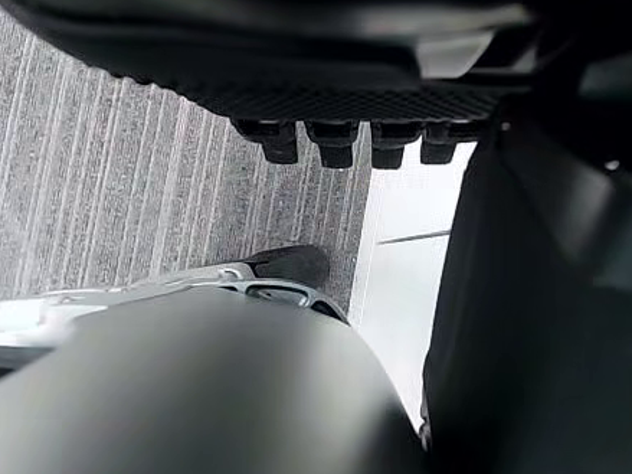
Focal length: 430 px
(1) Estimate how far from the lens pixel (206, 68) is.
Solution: about 0.063m
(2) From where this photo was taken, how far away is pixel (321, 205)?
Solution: about 0.637m
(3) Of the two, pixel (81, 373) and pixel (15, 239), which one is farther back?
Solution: pixel (15, 239)
